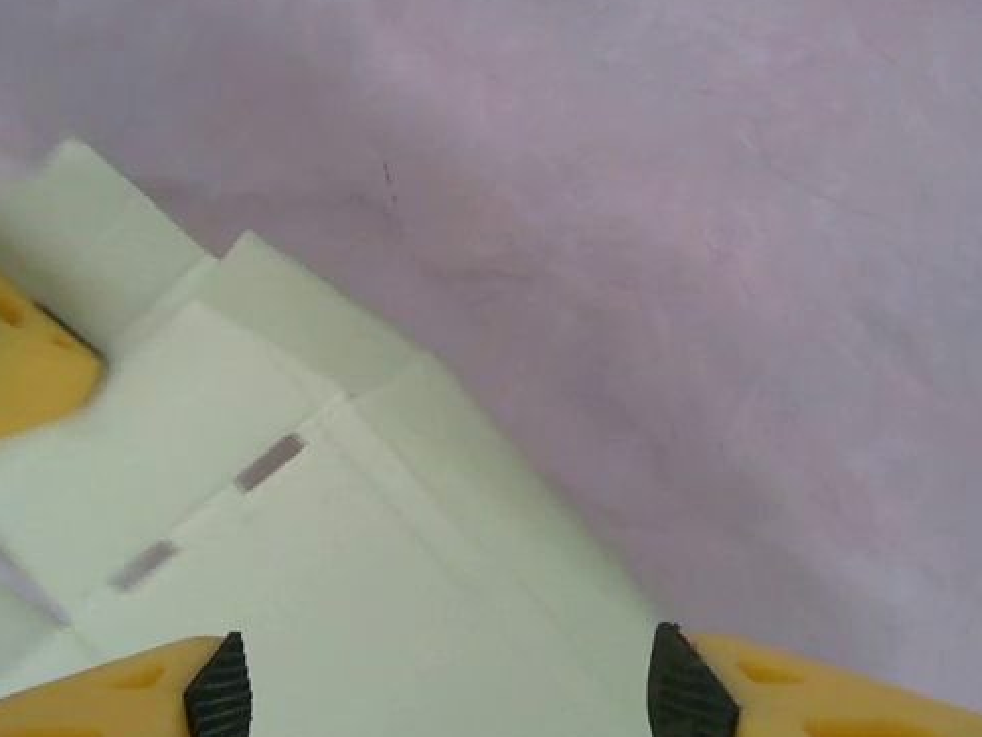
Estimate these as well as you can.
Along the approach direction, how far must the gripper still advance to reach the card seen at (367, 578)? Measure in inches. Answer in a sentence. -> The fingertips would draw level with the card seen at (367, 578) after a forward move of 3.5 inches.
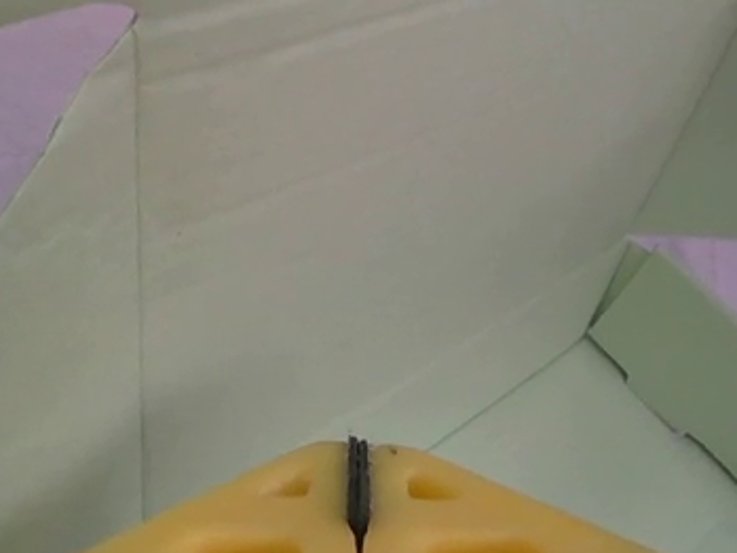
Along the approach direction, how far must the gripper still advance to reach the half-raised paper box seen at (389, 161)? Measure in inches. Answer in a sentence. -> The fingertips would draw level with the half-raised paper box seen at (389, 161) after a forward move of 1.4 inches.
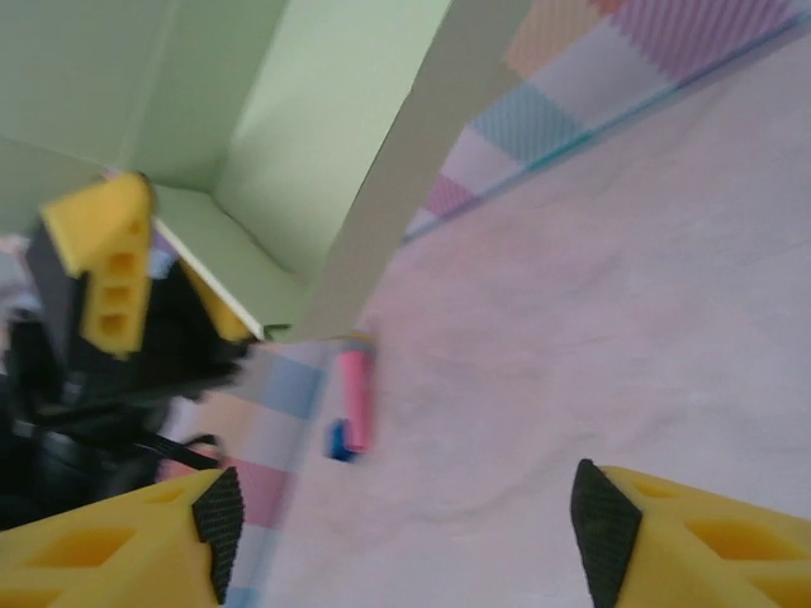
Along the approach direction, how far must the gripper still advance to reach the box seen at (318, 141)? Measure in inches. Answer in a sentence. -> The fingertips would draw level with the box seen at (318, 141) after a forward move of 4.9 inches.
